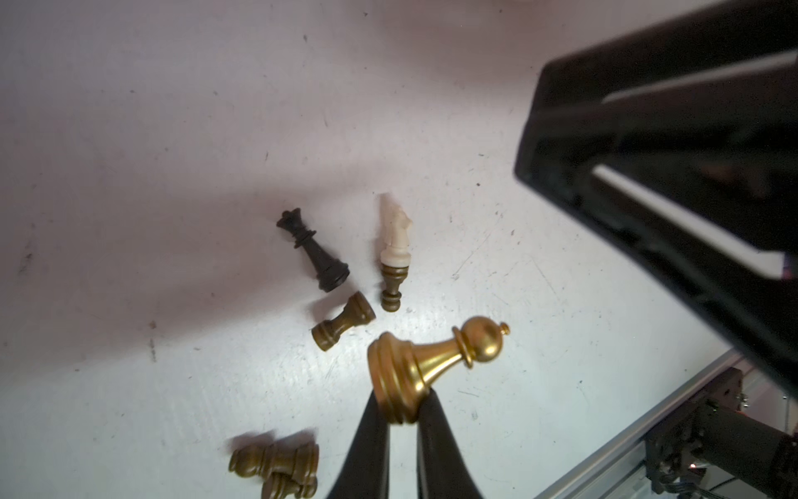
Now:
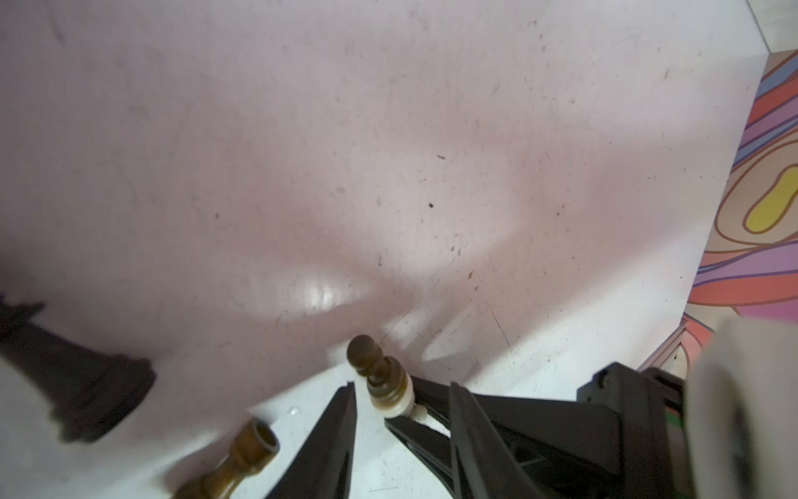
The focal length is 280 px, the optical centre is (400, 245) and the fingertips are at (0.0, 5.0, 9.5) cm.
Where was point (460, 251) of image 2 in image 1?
[502, 215]
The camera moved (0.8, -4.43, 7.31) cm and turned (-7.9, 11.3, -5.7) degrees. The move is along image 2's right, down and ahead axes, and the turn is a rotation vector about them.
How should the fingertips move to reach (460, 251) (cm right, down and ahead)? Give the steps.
Match in image 1: (502, 215)
Lens distortion: small
Without the rotation = (502, 215) rotated by (7.9, -11.3, 5.7) degrees = (449, 185)
Disparity in y = 185 - 251 = -66 px
Pixels from centre = 185 - 245 = -60 px
Depth = (focal length * move down - pixels from centre * move ahead) / disparity = (280 * (-4.43) - (-60) * 7.31) / (-66) = (-1240.4 - (-438.6)) / (-66) = -801.8 / (-66) = 12.1 cm
Right of the camera = (x - centre x) * depth / focal length = (460 - 400) * 12.1 / 280 = 2.6 cm
Down from the camera = (y - centre y) * depth / focal length = (251 - 245) * 12.1 / 280 = 0.3 cm
Offset = (right, down, depth) - fingertips = (2.6, 0.3, 12.1) - (0.0, 5.0, 9.5) = (2.6, -4.7, 2.6) cm
Is that point where the fingertips would close? no
